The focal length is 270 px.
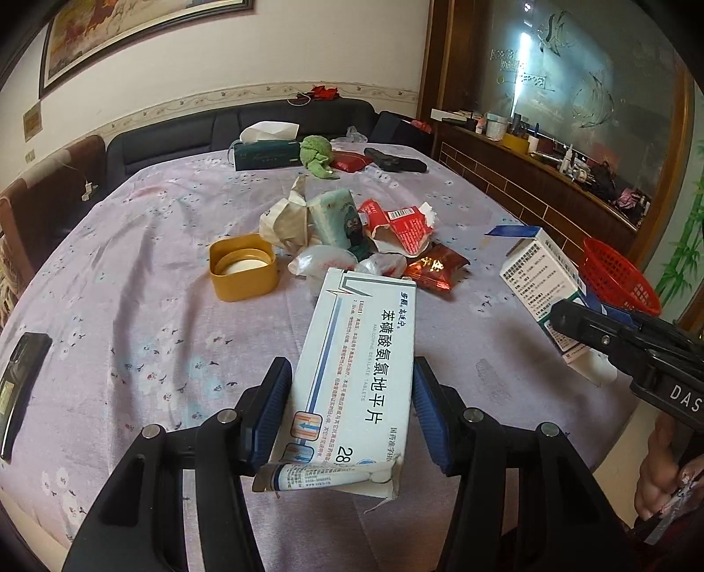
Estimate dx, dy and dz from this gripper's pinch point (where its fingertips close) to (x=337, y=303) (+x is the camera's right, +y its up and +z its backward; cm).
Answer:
(-0.6, 2.9, -0.3)

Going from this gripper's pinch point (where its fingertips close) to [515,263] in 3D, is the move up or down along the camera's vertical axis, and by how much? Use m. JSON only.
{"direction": "up", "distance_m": 0.051}

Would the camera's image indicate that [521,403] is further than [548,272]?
Yes

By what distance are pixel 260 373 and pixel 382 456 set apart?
0.123 metres

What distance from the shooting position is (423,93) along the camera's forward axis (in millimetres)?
1292

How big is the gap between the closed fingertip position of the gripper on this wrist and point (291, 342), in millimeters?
87

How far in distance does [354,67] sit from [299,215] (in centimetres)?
178.8

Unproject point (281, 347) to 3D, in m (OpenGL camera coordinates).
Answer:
(-0.053, -0.042, -0.200)

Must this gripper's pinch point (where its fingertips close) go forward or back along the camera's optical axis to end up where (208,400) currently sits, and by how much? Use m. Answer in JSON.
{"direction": "forward", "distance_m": 0.027}

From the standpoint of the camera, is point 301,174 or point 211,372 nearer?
point 211,372

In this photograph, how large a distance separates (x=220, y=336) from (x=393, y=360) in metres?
0.152

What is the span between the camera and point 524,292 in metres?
0.136

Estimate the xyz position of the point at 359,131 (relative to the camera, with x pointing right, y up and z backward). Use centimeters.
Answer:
(5.0, 95.6, -140.1)

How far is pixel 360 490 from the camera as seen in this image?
0.074 m

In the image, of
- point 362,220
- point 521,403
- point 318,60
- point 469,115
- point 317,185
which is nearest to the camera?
point 521,403

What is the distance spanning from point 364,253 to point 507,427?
0.215 metres

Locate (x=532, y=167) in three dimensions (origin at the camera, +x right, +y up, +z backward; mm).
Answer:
(606, 417, -681)

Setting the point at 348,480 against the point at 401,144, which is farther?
the point at 401,144

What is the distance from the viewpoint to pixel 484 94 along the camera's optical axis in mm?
981

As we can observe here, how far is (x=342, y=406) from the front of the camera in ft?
0.328

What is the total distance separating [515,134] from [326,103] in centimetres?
110.6

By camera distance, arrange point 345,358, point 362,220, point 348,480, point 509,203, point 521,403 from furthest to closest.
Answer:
point 509,203 → point 362,220 → point 521,403 → point 345,358 → point 348,480

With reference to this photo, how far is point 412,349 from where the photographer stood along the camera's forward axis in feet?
0.383

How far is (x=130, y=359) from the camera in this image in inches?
6.54

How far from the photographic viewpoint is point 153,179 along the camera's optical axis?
489mm

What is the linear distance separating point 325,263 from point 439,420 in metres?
0.157

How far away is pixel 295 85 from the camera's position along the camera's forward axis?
1342 mm
